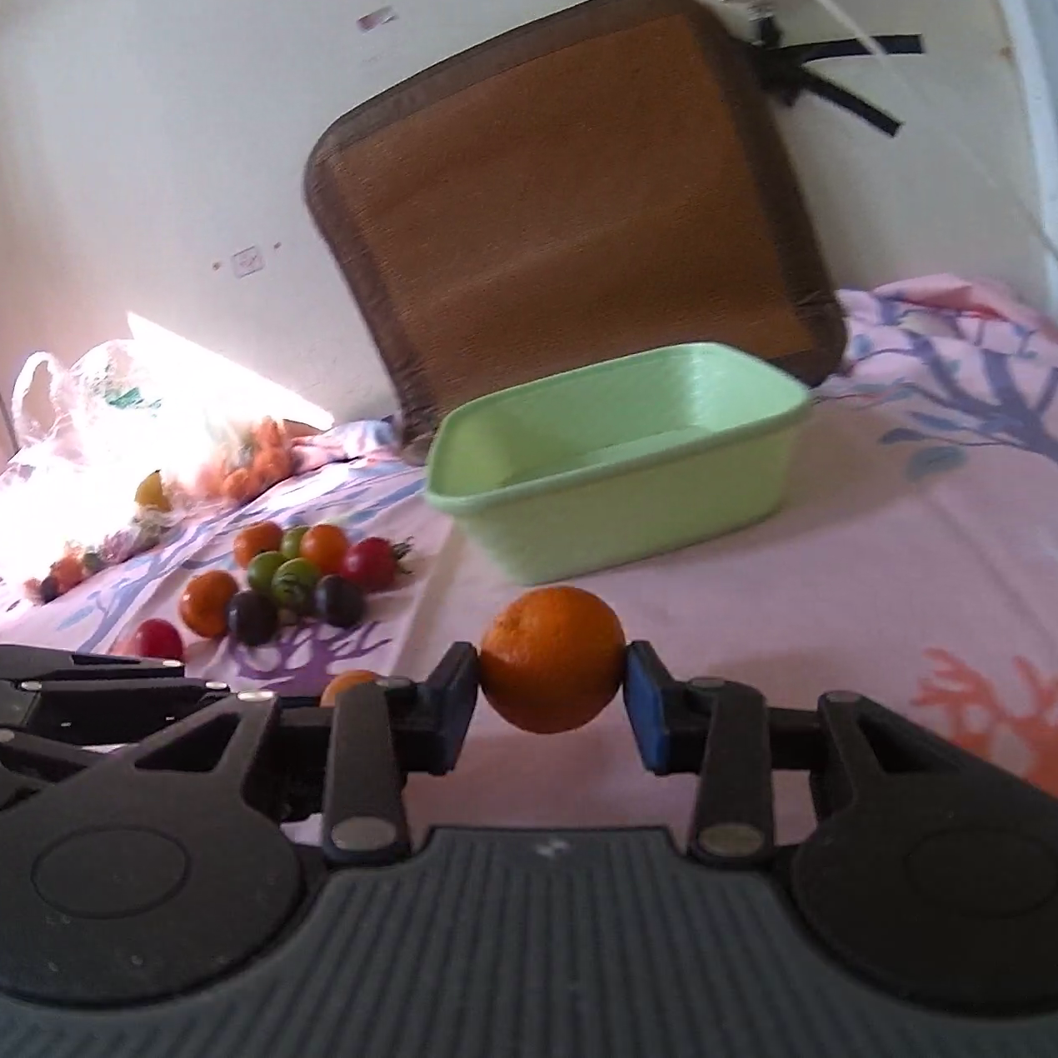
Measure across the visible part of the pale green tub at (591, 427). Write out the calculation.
True size ≈ 15.2 cm
Edge pixels: (438, 509), (808, 410)
Size in pixels = √((808 − 438)² + (509 − 410)²) = 383 px
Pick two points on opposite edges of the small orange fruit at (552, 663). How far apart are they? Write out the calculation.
True size ≈ 3.2 cm
Edge pixels: (552, 587), (552, 732)
Size in pixels = 732 − 587 = 145 px
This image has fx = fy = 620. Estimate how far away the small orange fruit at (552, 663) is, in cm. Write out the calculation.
Depth = focal length × true size / size in pixels = 620 × 3.2 / 145 = 13.7 cm
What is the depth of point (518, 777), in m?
0.178
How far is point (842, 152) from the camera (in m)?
0.403
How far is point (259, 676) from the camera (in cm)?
25.6
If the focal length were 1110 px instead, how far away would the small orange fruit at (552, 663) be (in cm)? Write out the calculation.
Depth = focal length × true size / size in pixels = 1110 × 3.2 / 145 = 24.5 cm
